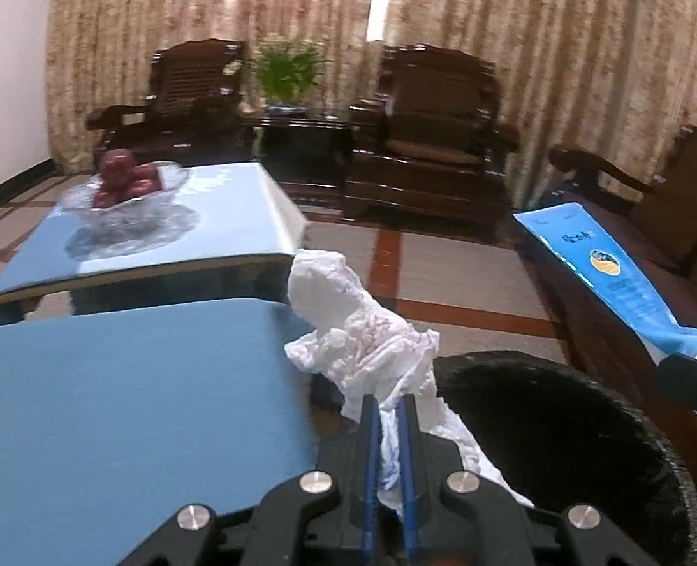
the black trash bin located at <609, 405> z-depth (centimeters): 32
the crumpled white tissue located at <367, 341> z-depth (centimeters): 13
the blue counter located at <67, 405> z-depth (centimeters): 31
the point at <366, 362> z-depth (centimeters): 12
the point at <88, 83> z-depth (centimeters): 255
